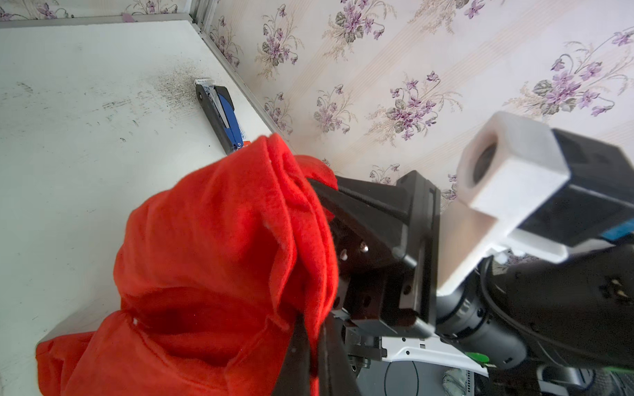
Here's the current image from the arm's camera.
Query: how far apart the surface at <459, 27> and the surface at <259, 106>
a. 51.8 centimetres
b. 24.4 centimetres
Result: a.
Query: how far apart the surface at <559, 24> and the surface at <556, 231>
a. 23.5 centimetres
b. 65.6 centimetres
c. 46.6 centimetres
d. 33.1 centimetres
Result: c.
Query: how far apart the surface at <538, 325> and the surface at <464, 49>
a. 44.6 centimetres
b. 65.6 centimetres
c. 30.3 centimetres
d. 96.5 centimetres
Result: a.
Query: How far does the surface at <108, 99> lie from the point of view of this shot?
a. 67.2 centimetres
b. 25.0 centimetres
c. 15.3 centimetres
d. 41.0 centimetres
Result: d.
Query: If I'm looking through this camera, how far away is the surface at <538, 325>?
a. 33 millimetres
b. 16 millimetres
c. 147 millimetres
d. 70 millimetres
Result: c.
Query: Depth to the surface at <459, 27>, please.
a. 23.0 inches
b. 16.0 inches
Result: b.
